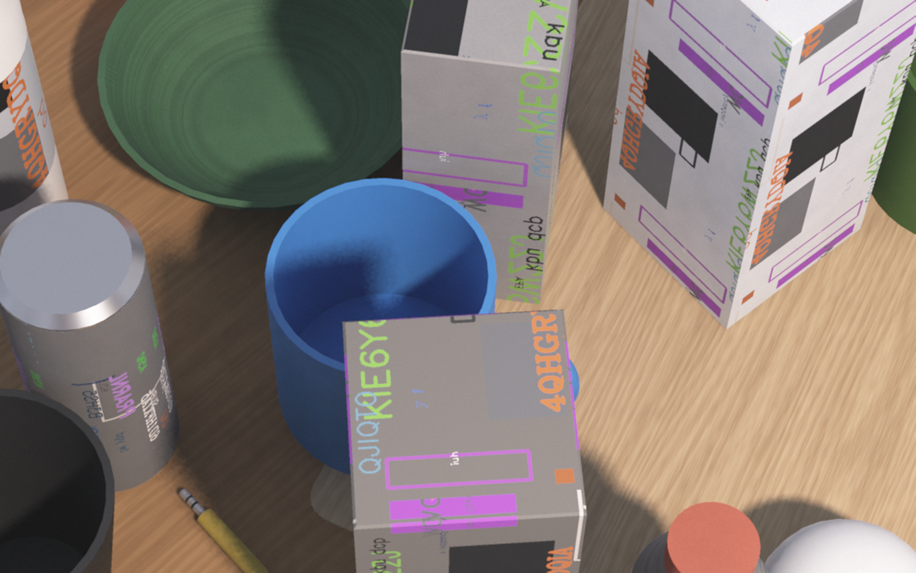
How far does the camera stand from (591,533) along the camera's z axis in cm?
86.0

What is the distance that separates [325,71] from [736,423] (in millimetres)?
238

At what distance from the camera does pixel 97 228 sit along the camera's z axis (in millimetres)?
771

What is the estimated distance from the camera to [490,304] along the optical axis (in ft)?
2.673

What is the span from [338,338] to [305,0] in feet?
0.535

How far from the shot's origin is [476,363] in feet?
2.209

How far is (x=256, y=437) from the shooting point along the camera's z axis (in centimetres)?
88.1

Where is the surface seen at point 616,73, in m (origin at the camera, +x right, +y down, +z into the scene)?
(0.069, -0.093, 0.973)

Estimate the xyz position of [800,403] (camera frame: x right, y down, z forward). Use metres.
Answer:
(0.136, 0.047, 0.890)

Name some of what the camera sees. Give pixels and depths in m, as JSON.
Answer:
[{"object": "plug", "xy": [224, 536], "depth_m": 0.851}, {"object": "bowl", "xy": [255, 94], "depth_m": 0.961}]

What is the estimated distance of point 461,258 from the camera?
33.86 inches

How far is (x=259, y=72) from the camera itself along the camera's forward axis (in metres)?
0.967

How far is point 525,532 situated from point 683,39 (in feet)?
0.737

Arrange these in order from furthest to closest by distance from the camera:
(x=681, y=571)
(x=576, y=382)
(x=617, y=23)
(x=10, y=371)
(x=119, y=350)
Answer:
(x=617, y=23) > (x=10, y=371) > (x=576, y=382) > (x=119, y=350) > (x=681, y=571)

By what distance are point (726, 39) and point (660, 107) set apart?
72 millimetres

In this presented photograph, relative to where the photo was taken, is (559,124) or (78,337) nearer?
(78,337)

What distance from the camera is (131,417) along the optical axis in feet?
2.690

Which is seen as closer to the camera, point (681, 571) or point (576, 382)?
point (681, 571)
